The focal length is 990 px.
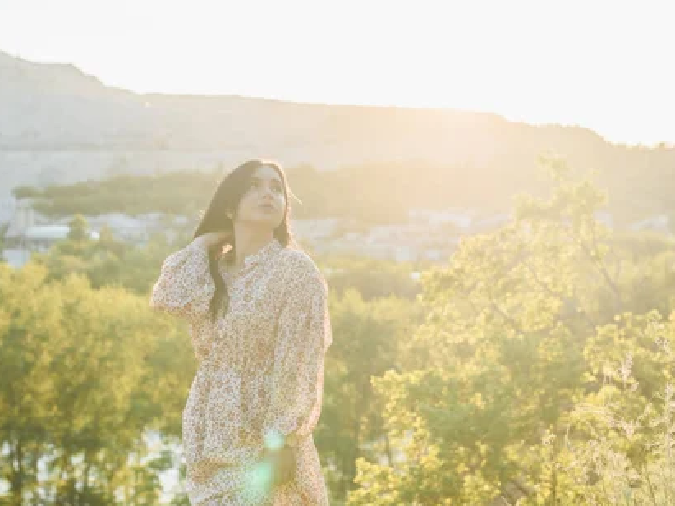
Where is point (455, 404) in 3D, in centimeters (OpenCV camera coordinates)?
(176, 226, 1472)

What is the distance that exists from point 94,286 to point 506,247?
42141mm

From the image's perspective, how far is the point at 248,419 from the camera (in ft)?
12.6

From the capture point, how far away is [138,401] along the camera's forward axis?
32.8m

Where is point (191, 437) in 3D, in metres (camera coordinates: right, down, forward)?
(-0.58, 0.73, 3.92)

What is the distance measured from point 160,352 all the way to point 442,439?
23220 millimetres

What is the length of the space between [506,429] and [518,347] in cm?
178

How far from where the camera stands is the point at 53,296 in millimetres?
33303

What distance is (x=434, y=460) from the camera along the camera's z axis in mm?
14456

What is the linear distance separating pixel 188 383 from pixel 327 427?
6.60 meters

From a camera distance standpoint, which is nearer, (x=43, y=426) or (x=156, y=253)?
(x=43, y=426)

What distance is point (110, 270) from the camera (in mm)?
58447

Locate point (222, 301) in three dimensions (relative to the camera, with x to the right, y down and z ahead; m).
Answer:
(-0.47, 0.20, 4.07)

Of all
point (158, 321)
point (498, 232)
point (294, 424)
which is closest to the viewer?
point (294, 424)

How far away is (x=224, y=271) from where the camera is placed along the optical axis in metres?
4.20

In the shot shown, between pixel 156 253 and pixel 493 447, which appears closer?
pixel 493 447

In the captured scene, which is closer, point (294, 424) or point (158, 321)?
point (294, 424)

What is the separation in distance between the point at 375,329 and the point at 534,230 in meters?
17.1

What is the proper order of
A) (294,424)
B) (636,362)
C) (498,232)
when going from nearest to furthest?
(294,424) → (636,362) → (498,232)

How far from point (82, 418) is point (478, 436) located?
19897 mm

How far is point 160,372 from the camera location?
35.5 m

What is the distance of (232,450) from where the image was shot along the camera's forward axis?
3816mm

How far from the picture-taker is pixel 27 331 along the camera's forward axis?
31.9m
